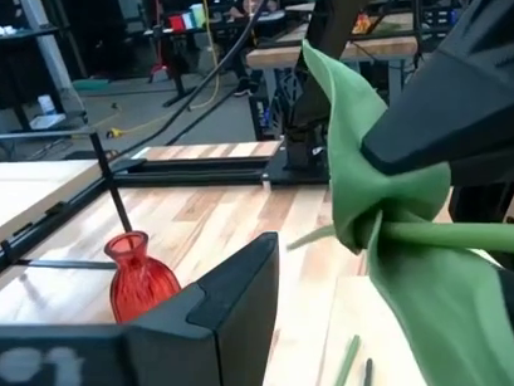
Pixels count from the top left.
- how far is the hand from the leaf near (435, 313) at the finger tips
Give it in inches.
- Roughly 1.2 inches.
